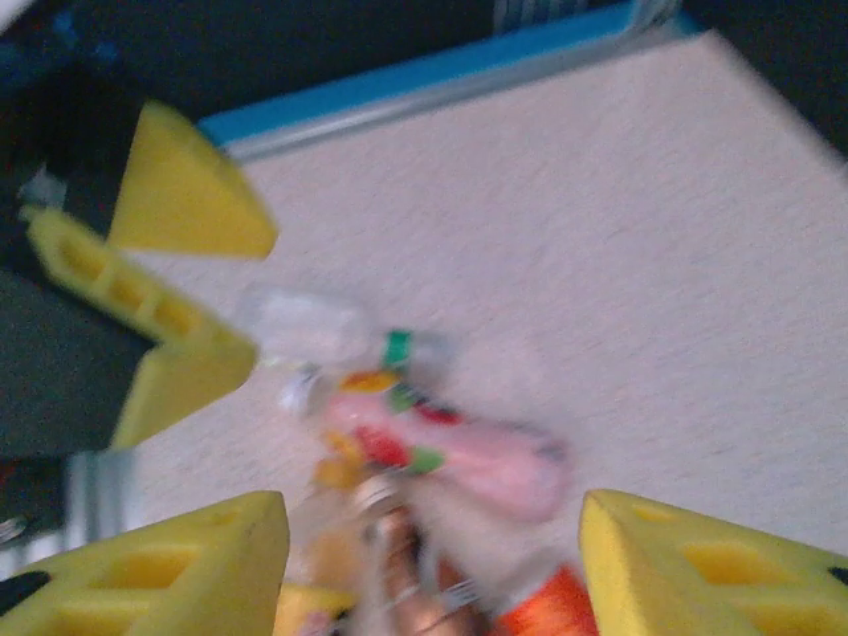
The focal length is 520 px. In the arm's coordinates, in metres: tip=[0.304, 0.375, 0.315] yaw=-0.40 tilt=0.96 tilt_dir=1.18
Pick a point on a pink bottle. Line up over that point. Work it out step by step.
Pink bottle: at (508, 463)
Where the gripper would land: (439, 580)
Gap right in the image: about 0.045 m
Gap up in the image: about 0.067 m
Image right, in the arm's axes = (cos(yaw), sin(yaw)) = (cos(-0.40), sin(-0.40)) = (0.921, -0.389)
Image up, in the arm's axes = (-sin(yaw), cos(yaw)) = (0.389, 0.921)
Move = gap right * image right + gap up * image up = 0.045 * (0.921, -0.389) + 0.067 * (0.389, 0.921) = (0.068, 0.044) m
New position = tip + move = (0.304, 0.375) + (0.068, 0.044) = (0.372, 0.419) m
Distance to move = sqrt(0.068^2 + 0.044^2) = 0.081 m
Lined up before moving (within 0.02 m)? 0.081 >= 0.02, so no
